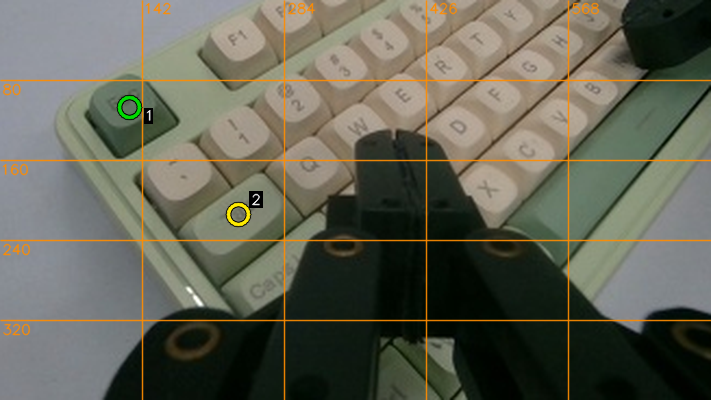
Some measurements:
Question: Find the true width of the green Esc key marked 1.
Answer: Approx. 2 cm

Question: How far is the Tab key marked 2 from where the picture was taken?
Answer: Approx. 12 cm

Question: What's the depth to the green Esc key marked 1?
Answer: Approx. 13 cm

